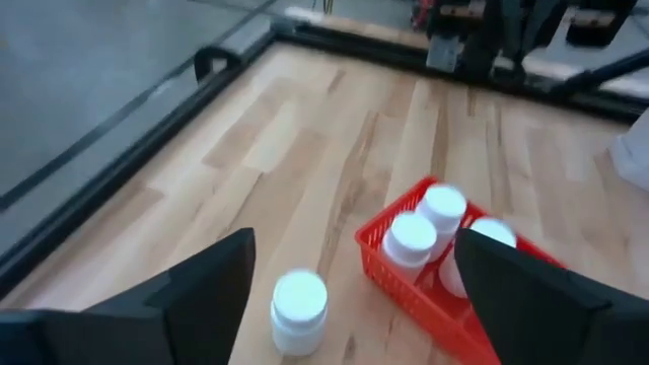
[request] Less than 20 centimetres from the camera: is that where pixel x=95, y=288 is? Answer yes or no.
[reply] no
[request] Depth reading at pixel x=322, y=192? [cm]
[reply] 37.2
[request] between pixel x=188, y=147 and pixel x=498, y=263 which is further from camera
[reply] pixel x=188, y=147
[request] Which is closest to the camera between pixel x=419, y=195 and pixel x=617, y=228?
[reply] pixel x=419, y=195
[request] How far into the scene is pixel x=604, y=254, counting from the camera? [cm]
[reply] 34.6
